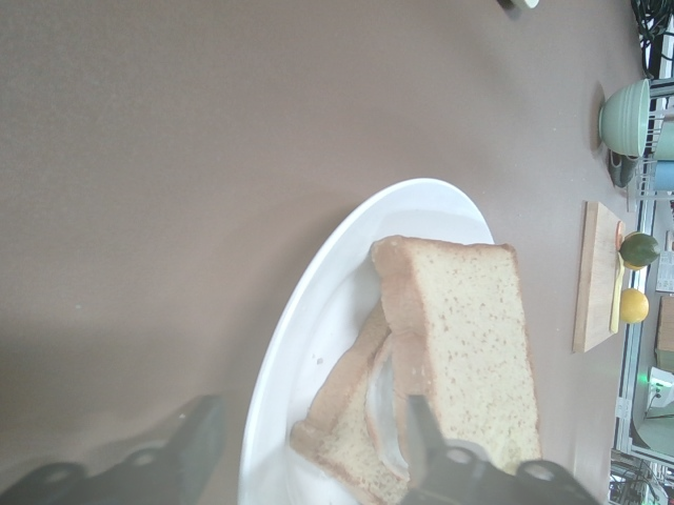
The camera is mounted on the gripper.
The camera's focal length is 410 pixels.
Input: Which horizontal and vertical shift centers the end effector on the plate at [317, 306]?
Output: right by 0.1 cm, up by 4.3 cm
